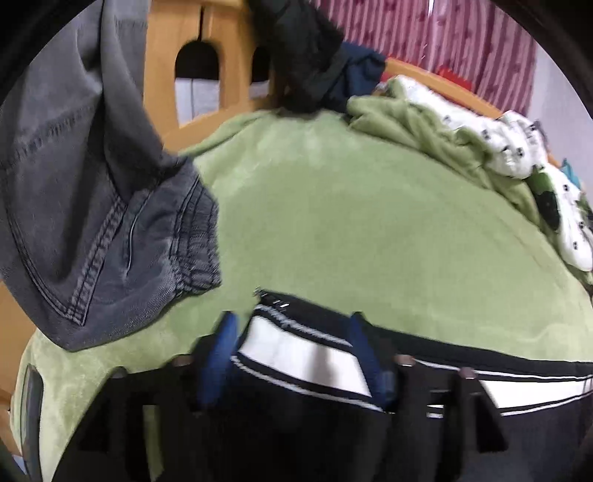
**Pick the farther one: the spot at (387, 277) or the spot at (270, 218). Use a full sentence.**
Given the spot at (387, 277) and the spot at (270, 218), the farther one from the lens is the spot at (270, 218).

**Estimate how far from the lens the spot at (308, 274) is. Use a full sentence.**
Measured from the camera, the spot at (308, 274) is 7.9 inches away.

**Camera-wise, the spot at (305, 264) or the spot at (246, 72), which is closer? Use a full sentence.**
Comparing how far the spot at (305, 264) and the spot at (246, 72) are from the camera, the nearer is the spot at (305, 264).

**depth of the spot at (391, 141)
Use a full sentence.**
The z-distance from the camera to the spot at (391, 141) is 20.2 inches.

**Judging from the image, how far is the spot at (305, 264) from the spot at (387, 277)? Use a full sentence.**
The spot at (387, 277) lies at a distance from the spot at (305, 264) of about 3.1 inches.

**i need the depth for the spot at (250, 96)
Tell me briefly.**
The spot at (250, 96) sits 18.2 inches from the camera.

